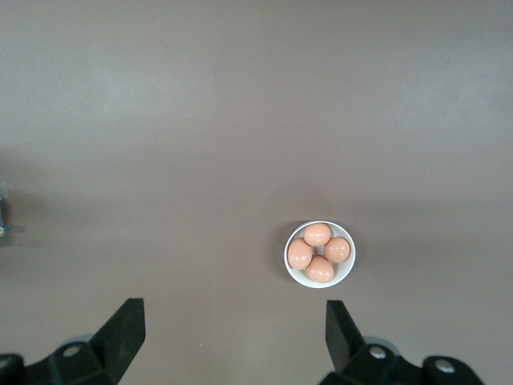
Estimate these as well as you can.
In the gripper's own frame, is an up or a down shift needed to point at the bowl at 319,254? Move down.
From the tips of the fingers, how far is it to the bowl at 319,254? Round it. Estimated at 16 in.
